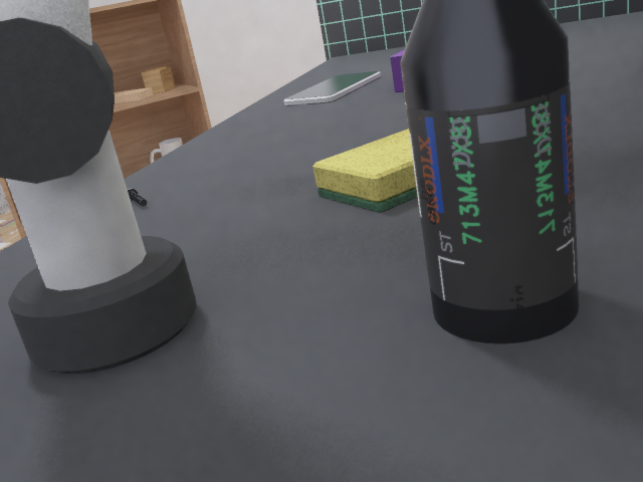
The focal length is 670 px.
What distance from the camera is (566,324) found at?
0.262m

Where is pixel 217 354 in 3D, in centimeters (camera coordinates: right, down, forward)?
(-4.5, 4.9, 29.0)

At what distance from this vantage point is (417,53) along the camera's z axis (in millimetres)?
235

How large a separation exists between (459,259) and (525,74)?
2.79 inches

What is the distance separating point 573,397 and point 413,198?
22.4 cm

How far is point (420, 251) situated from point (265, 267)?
8.5 centimetres

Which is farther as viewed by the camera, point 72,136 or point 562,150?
point 72,136

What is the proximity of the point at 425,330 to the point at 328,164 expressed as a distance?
7.91 inches

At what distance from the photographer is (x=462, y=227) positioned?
0.807 feet

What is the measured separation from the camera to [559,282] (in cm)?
25.3

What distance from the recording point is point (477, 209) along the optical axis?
24.0 cm

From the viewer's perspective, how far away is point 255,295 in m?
0.339

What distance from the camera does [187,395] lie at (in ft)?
0.869

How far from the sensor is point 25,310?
0.289 m

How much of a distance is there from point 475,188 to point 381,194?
0.178 m

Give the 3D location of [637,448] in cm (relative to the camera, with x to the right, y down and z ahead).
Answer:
(9.2, 6.0, 19.6)

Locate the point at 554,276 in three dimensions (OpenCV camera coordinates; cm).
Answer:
(8.7, 1.3, 25.1)

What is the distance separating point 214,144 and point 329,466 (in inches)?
20.97

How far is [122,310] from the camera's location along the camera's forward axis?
286 millimetres
